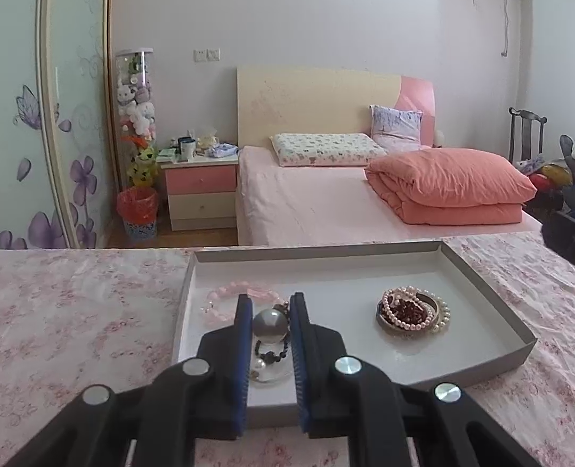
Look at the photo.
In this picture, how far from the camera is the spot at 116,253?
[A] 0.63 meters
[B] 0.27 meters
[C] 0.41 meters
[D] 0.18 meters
C
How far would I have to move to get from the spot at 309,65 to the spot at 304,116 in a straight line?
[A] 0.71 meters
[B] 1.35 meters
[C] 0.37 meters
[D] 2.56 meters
C
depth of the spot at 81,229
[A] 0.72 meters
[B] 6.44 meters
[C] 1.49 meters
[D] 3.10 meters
C
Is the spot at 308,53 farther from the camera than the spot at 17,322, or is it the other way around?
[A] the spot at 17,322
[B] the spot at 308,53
B
